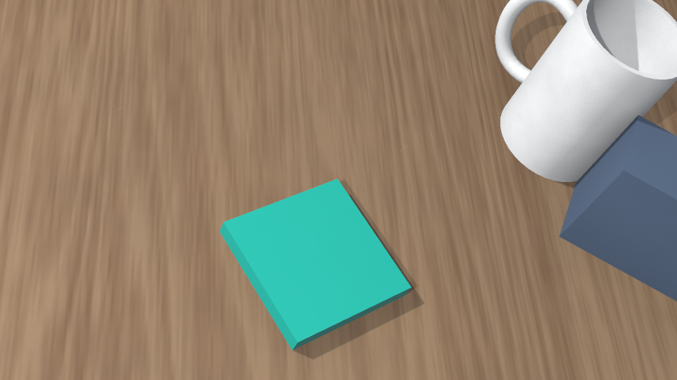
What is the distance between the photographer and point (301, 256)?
486mm

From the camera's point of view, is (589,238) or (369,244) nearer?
(369,244)

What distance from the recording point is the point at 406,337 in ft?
1.61

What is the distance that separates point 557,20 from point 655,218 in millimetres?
206

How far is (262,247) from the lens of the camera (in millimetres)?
482

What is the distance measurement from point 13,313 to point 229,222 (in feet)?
0.37

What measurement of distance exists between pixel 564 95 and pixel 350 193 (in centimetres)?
13.4

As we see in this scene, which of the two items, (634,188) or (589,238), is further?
(589,238)

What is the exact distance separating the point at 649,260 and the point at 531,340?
9.2 cm

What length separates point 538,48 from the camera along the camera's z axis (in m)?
0.65

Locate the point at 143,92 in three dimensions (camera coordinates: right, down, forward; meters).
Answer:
(-0.107, -0.054, 0.524)

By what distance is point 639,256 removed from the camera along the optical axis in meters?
0.55

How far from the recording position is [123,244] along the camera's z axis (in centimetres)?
46.8

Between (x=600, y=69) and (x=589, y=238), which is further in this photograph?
(x=589, y=238)

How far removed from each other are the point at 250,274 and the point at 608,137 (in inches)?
8.97

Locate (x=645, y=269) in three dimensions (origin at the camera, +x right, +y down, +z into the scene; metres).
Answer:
(0.180, 0.046, 0.554)

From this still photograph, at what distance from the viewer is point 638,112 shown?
53.7 cm

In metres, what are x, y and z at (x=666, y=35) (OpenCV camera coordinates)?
(0.190, -0.090, 0.550)

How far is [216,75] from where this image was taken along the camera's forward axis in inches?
21.56

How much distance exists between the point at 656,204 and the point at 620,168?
0.092 feet

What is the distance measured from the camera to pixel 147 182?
1.616 feet
